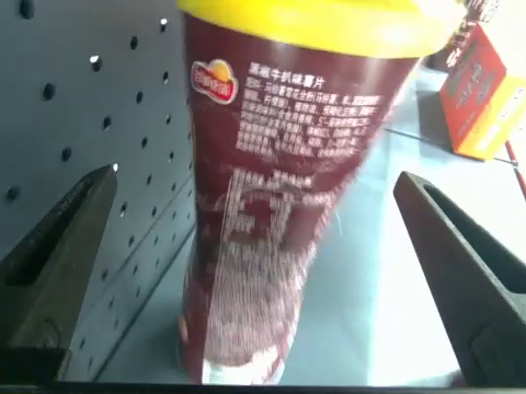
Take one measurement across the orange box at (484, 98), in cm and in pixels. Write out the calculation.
True size ≈ 13.8 cm
Opposite edges: (456, 151), (513, 45)
Size in the image = √((513 - 456)² + (151 - 45)²) = 120 px
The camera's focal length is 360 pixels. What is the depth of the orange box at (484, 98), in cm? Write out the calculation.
Distance = focal length · true size / size in the image = 360 · 13.8 / 120 = 41.4 cm
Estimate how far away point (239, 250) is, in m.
0.12
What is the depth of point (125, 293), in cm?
21.0
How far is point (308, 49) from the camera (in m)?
0.07
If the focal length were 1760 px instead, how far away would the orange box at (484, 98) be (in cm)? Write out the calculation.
Distance = focal length · true size / size in the image = 1760 · 13.8 / 120 = 202.4 cm
